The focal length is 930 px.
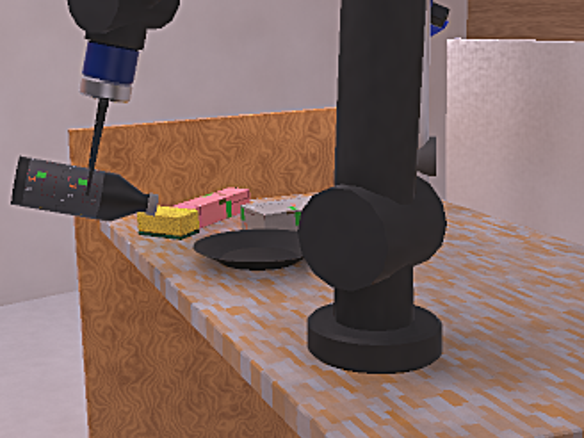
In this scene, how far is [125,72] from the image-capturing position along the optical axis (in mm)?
1190

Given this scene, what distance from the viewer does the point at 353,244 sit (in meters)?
0.925

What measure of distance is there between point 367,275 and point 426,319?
0.107 metres

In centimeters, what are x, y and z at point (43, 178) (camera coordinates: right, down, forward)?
(-32.4, -5.2, 119.1)

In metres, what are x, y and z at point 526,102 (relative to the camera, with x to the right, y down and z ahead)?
(0.396, -0.202, 1.685)

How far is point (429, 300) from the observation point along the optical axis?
117.0cm

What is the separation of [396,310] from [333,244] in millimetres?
91

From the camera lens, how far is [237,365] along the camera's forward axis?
1.015 metres

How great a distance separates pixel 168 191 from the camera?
192.7 centimetres

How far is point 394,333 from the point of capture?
37.48 inches

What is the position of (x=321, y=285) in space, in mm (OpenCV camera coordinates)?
(36, 86, 1229)

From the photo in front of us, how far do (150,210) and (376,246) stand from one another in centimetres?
43.4

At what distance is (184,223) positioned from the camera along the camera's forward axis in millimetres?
1476

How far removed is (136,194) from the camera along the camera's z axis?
4.066ft

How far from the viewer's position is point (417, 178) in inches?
39.01
